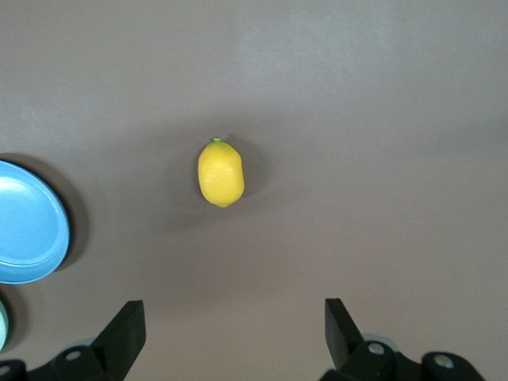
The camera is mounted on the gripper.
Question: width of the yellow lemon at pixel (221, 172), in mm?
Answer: Probably around 59 millimetres.

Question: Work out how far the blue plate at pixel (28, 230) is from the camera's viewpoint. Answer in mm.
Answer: Roughly 466 millimetres.

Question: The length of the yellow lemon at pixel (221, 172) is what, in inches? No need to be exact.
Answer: I'd say 4 inches.

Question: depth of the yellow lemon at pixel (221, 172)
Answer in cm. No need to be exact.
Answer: Somewhere near 39 centimetres.

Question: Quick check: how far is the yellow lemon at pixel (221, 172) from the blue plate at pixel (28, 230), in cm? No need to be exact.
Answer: Around 33 centimetres.

